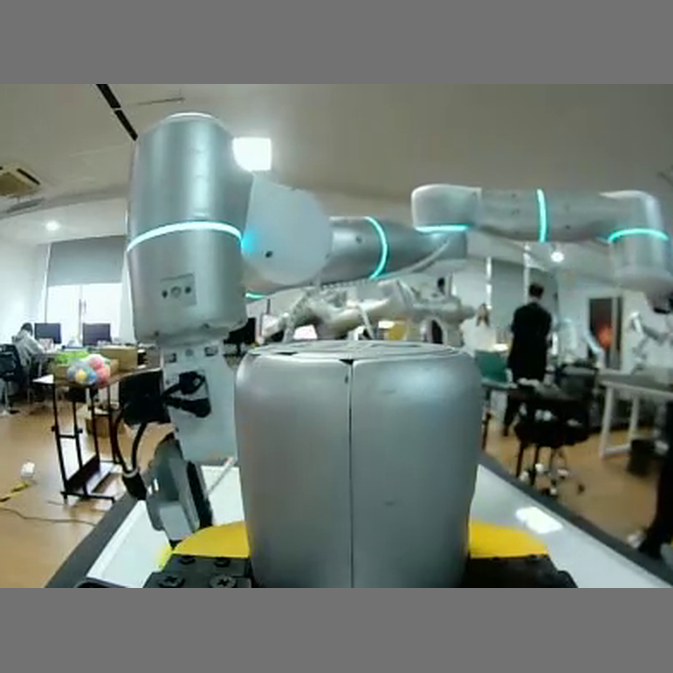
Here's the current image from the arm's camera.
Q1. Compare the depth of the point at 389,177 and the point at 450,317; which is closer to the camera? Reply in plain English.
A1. the point at 450,317

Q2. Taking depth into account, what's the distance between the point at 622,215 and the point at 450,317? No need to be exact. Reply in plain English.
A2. Best guess: 5 feet.

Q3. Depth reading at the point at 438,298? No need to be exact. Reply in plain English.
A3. The camera is 7 feet from the point at 438,298.

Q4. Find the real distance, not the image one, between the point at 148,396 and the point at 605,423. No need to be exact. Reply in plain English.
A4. Looks like 12 feet.

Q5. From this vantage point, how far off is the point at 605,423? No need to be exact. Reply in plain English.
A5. Roughly 9 feet from the viewpoint.

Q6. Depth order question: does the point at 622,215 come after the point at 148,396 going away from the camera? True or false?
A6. True

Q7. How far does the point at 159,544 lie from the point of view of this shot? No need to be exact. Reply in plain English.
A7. Roughly 1 foot.

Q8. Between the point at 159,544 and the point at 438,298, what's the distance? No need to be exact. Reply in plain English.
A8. Somewhere around 6 feet.

